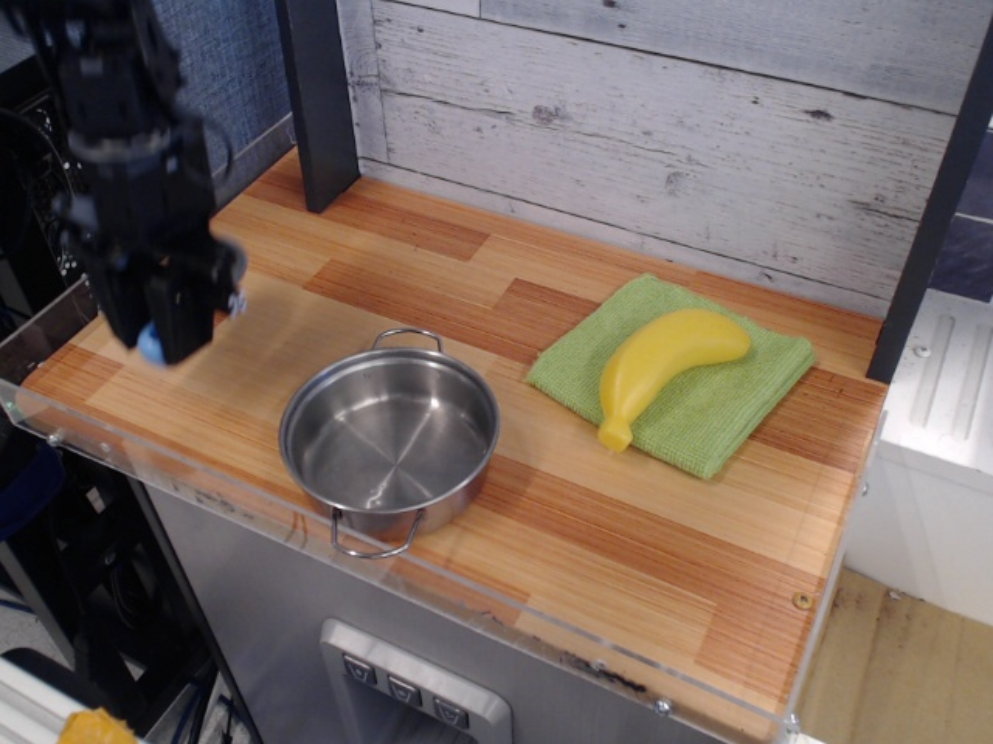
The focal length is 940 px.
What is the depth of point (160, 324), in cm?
42.9
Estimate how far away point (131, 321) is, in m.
0.453
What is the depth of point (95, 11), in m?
0.328
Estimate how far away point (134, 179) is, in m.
0.390
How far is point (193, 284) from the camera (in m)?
0.418
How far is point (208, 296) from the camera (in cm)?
41.6
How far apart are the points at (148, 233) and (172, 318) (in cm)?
3.9
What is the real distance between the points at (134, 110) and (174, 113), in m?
0.039
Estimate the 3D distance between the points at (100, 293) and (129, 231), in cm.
4.7
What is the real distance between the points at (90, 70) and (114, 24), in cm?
2.9
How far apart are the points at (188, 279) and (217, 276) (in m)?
0.019
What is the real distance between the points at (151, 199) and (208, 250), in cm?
3.2
